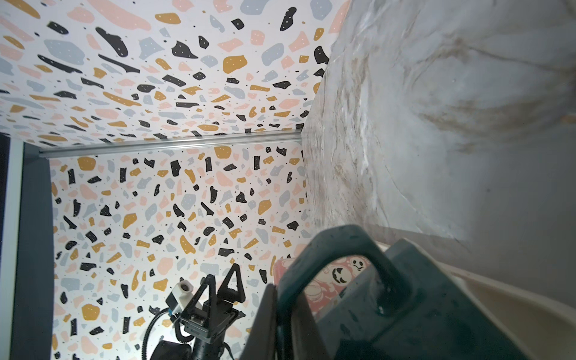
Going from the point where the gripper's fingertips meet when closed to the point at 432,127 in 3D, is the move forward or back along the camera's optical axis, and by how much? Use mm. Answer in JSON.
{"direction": "forward", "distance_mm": 49}

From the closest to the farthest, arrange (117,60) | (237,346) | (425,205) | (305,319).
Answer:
(305,319), (425,205), (117,60), (237,346)

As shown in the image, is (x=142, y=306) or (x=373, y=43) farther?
(x=142, y=306)

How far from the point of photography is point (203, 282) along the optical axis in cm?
37.3

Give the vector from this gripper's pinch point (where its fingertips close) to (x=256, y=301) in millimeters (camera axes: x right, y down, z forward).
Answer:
(-98, 368, 636)

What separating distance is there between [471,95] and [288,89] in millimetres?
442

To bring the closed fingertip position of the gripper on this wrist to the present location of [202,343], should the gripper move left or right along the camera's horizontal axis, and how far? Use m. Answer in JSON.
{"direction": "left", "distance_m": 0.151}

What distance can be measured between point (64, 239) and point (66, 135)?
367 millimetres

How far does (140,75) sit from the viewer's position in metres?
0.422

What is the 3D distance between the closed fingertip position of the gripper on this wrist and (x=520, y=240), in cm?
11.6

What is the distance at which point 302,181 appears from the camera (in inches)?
30.77

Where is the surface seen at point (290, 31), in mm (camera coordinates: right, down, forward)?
(12, -235, 347)

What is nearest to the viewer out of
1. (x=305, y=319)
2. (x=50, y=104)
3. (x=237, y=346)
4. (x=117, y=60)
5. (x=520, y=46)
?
(x=305, y=319)

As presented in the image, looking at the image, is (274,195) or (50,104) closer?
(50,104)

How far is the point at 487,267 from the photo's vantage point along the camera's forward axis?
0.112m

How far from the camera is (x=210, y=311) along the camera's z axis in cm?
35.3

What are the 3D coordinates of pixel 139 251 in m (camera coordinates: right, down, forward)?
(-0.533, 0.254, 0.748)

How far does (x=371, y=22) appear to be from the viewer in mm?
215

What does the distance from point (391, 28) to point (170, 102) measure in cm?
52.9

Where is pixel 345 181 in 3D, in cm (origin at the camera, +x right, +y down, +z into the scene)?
(9.9, 0.5, 32.4)

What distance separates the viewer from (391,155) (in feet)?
0.634

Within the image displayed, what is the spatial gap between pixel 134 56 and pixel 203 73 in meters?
0.120

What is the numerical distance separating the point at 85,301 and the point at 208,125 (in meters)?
0.746

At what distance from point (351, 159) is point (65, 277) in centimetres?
106.3

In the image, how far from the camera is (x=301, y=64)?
16.85 inches

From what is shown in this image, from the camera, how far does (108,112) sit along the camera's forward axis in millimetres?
555

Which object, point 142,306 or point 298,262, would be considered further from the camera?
point 142,306
